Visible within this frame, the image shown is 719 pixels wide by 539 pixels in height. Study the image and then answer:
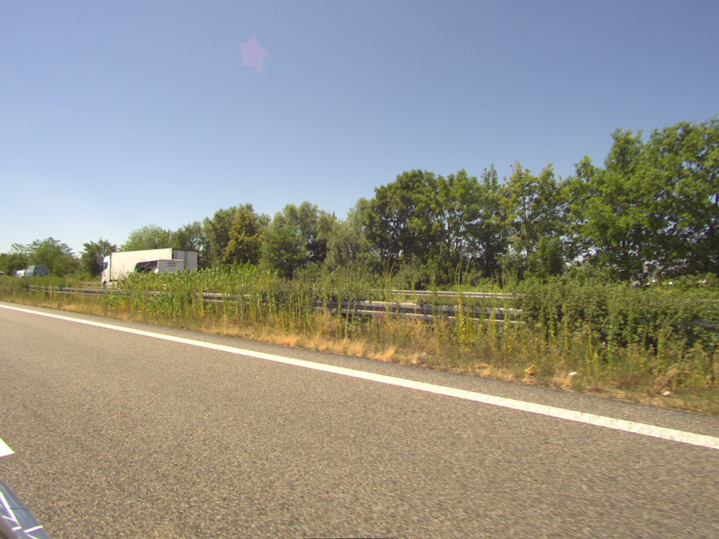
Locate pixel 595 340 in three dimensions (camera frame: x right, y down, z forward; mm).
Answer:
(3257, 949, 6247)

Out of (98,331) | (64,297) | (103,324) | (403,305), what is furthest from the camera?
(64,297)

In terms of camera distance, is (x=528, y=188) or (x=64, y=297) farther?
(x=528, y=188)

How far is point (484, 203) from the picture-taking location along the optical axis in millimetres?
34127

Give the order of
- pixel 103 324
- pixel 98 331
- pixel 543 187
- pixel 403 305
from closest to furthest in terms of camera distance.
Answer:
pixel 403 305 < pixel 98 331 < pixel 103 324 < pixel 543 187

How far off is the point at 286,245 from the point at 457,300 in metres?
37.2

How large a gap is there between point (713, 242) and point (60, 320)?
30.9 m

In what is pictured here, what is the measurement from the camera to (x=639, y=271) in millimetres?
26392

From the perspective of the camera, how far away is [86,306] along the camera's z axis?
1755cm

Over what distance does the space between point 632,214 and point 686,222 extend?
3.14 meters

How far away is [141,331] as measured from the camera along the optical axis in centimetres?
1127

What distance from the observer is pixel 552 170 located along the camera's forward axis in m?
30.5

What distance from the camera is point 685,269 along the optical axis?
24.9m

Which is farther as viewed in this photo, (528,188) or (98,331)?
(528,188)

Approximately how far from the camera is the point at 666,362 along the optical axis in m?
5.64

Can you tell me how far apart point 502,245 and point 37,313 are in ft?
92.4

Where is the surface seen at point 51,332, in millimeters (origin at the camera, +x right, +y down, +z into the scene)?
(-7804, 1549, 11222)

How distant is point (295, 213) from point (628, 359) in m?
42.7

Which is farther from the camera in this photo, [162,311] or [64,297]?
[64,297]

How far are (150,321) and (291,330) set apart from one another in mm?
5426

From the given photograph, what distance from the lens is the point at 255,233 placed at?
52.7 meters

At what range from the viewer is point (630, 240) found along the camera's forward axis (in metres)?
25.9

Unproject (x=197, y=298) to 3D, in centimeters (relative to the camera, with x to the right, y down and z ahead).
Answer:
(-497, 88, 1370)
